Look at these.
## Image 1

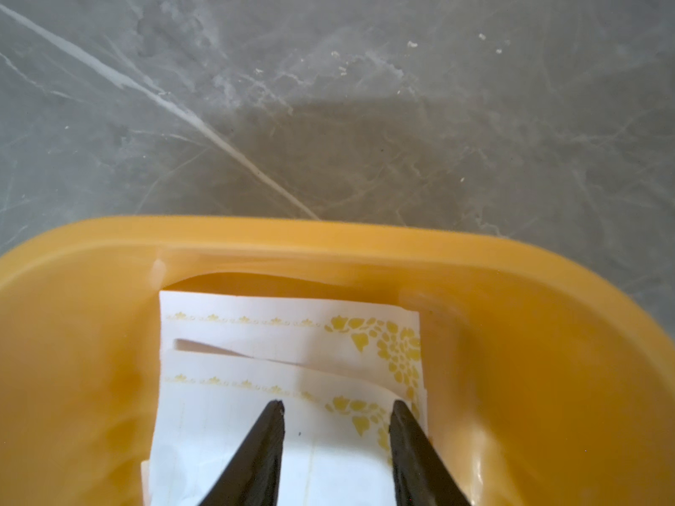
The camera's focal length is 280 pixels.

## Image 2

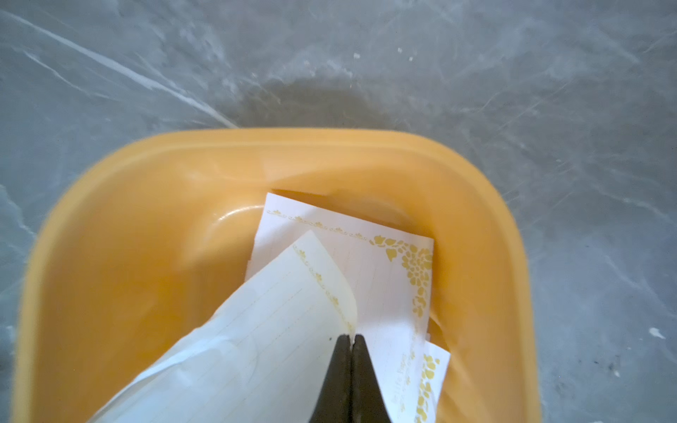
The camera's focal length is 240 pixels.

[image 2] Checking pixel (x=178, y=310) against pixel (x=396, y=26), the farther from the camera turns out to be pixel (x=396, y=26).
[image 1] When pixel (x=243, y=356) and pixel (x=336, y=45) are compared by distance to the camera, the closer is pixel (x=243, y=356).
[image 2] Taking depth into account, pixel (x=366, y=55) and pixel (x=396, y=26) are 3 centimeters apart.
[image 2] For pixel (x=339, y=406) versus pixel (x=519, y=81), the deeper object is pixel (x=519, y=81).
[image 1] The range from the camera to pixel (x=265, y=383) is 11 centimeters.
